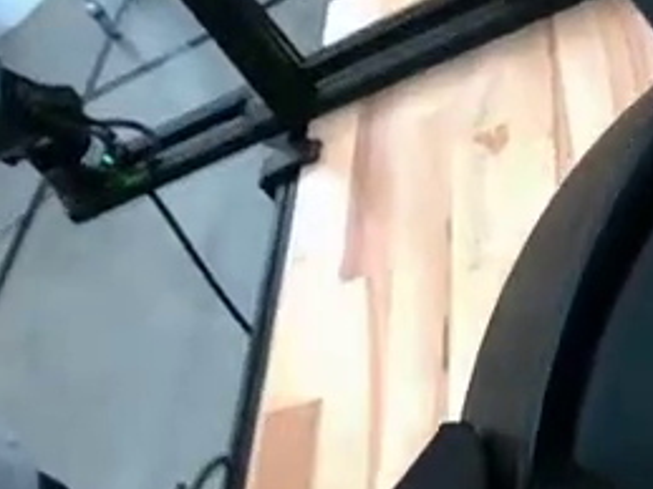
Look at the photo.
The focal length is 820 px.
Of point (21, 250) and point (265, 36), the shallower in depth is point (265, 36).
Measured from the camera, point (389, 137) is 65.8 centimeters away.
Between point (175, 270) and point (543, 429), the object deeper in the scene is point (175, 270).
